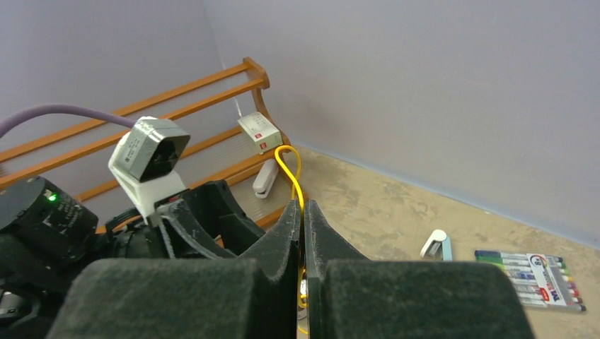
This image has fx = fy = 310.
Quick one: depth of point (272,47), in m? Digits only.
0.714
Work out whether point (380,155) or point (470,289) is the more distant one.
point (380,155)
Compute the depth of point (102,106) in camera coordinates. Give it in m. Digits only.
0.670
Depth comparison between point (560,169) and point (59,75): which is farther?
point (59,75)
Point (266,142) is how far from the camera, in m? Digits only.
0.616
